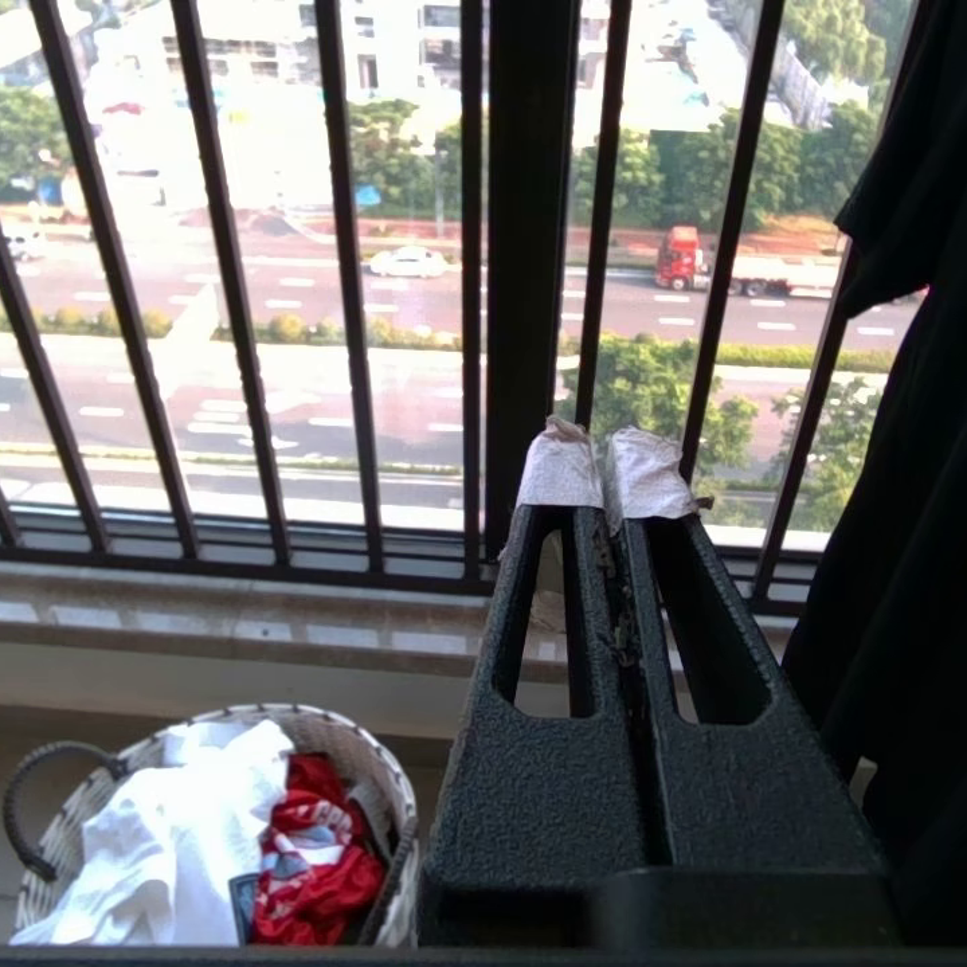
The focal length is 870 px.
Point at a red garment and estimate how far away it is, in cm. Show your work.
Position in the image: (321, 877)
Edges: (260, 845), (376, 859)
Apparent size = sqrt((376 - 260)^2 + (859 - 845)^2) = 117 px
Real size ≈ 8.2 cm
Depth = focal length * real size / apparent size = 870 * 8.2 / 117 = 61.0 cm
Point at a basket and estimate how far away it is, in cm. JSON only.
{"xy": [321, 733], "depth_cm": 69.3}
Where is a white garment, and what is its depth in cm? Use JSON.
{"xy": [172, 837], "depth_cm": 53.3}
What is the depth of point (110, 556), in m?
1.241
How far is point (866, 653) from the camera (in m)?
0.496
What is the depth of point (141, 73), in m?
0.855
